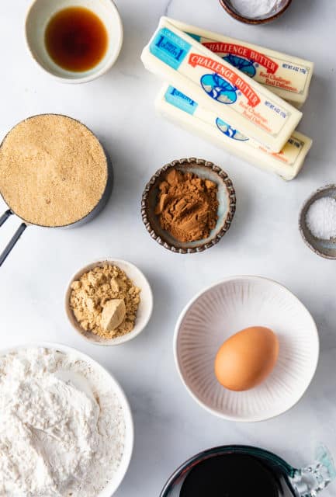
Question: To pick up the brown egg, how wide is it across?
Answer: Approx. 0.040 metres

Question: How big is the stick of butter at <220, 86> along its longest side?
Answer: Approx. 0.124 metres

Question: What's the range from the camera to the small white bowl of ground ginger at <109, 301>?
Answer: Approx. 0.680 metres

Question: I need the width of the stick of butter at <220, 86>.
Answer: Approx. 0.034 metres

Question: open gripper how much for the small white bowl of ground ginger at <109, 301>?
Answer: Approx. 0.068 metres

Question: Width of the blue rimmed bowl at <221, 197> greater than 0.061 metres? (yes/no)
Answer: Yes

